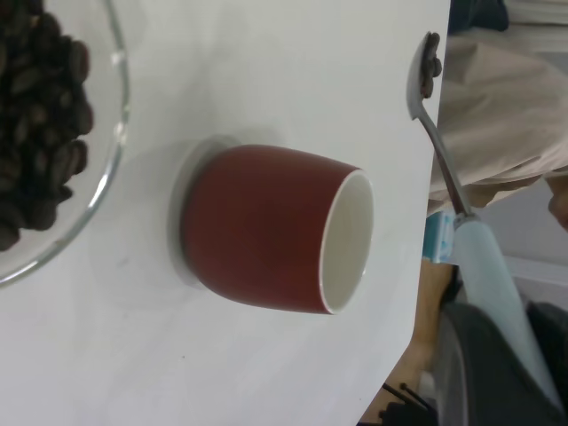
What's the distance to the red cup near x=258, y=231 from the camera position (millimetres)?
Depth: 278 millimetres.
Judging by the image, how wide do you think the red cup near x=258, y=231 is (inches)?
Somewhere near 5 inches.
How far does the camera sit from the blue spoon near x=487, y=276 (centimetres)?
12 centimetres, roughly.
